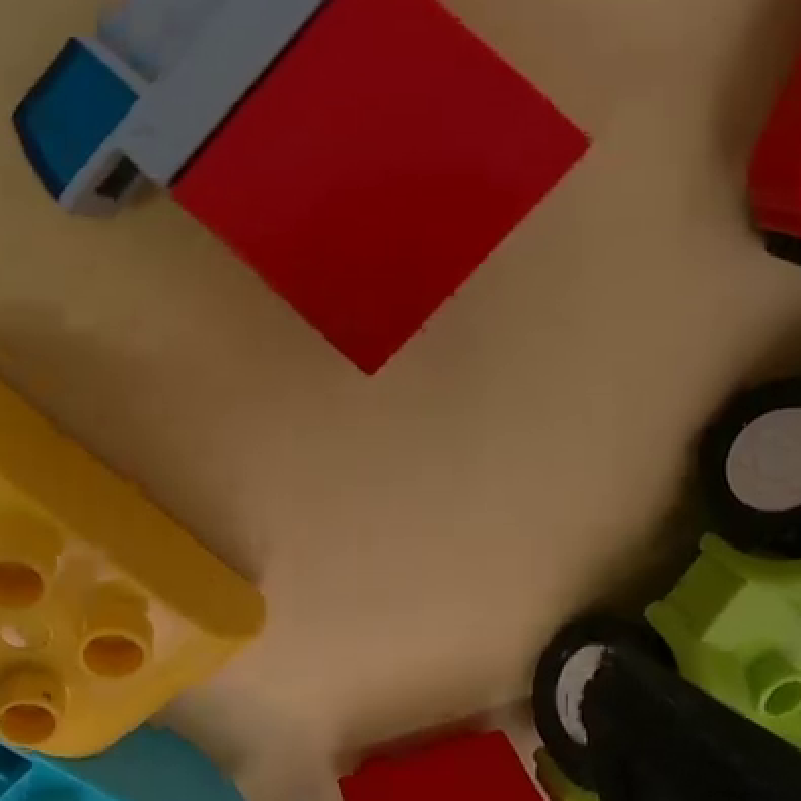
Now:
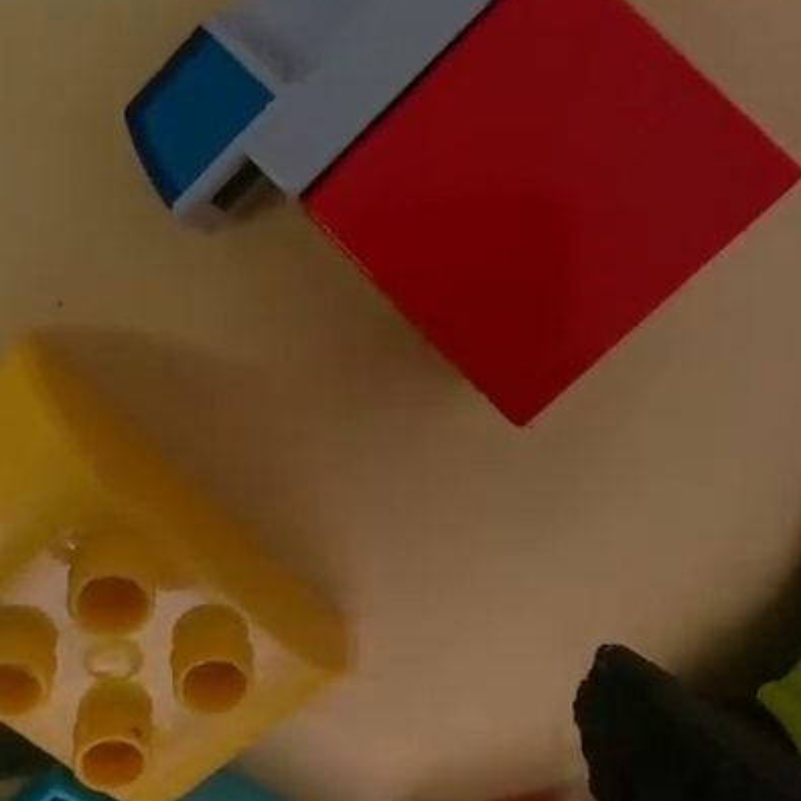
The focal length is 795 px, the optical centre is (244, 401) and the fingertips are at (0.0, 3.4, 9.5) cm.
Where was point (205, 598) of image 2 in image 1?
[101, 577]
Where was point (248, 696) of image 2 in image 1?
[148, 664]
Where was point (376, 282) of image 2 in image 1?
[241, 256]
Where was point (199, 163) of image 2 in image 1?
[79, 160]
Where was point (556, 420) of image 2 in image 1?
[424, 374]
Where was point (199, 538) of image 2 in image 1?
[96, 522]
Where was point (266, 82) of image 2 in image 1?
[131, 84]
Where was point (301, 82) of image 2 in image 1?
[161, 82]
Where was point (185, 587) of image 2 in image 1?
[81, 568]
